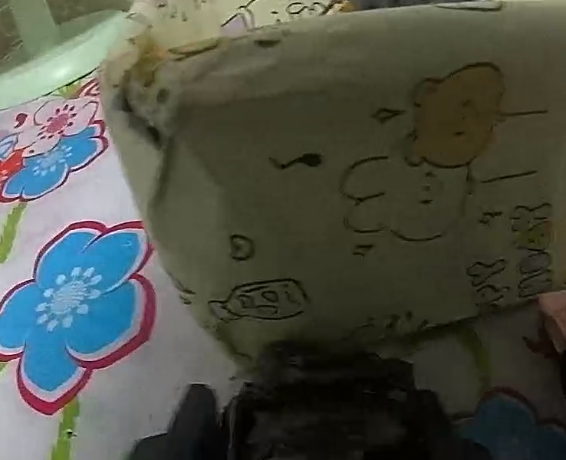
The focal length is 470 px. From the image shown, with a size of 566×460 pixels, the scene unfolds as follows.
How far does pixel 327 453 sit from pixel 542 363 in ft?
0.25

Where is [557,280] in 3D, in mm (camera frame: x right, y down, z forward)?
(81, 14, 122)

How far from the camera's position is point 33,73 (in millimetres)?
350

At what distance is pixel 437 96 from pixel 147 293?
0.13 meters

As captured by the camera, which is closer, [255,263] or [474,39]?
[474,39]

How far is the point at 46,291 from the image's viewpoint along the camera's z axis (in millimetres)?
178

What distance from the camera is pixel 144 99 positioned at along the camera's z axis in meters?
0.07

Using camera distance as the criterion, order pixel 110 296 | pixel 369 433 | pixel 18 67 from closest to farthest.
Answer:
pixel 369 433 → pixel 110 296 → pixel 18 67

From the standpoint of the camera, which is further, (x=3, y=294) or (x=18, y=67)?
(x=18, y=67)

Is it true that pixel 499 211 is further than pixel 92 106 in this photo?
No

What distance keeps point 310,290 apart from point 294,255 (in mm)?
13

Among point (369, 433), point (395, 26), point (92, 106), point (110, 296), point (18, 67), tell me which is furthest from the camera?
point (18, 67)

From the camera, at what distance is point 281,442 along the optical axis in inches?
3.45

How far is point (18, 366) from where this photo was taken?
6.05 inches

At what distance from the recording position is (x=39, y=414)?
0.14 metres

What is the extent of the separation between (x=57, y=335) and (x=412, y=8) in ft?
0.52

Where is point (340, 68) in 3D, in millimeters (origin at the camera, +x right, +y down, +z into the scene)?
(8, -25, 68)

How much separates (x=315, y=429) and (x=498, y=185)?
64 millimetres

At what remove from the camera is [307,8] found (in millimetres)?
194

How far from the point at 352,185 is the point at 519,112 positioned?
34 mm

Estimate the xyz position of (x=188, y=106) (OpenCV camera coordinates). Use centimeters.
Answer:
(-1.4, -1.8, 6.7)

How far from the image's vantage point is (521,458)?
0.337ft

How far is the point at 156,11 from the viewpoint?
105 mm
